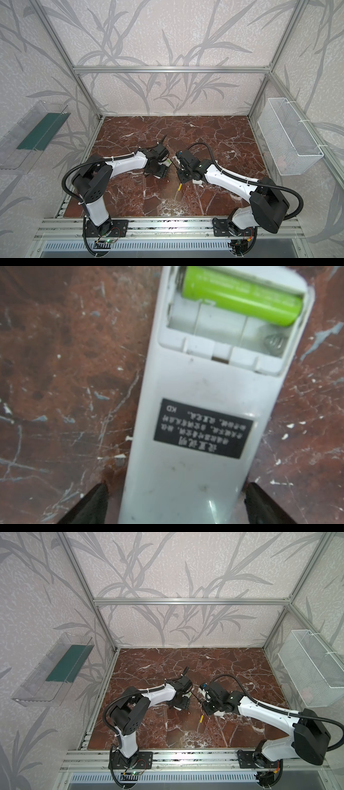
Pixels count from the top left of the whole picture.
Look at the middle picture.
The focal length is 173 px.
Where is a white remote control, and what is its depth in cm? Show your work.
Pixel: (187, 459)
Opposite edges: (141, 391), (270, 415)
Apparent size = sqrt((270 - 141)^2 + (415 - 391)^2) = 131 px
Physical size ≈ 5.2 cm
Depth = focal length * physical size / apparent size = 173 * 5.2 / 131 = 6.9 cm
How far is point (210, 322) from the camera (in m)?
0.067
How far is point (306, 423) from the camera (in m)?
0.089
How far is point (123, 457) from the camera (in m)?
0.092
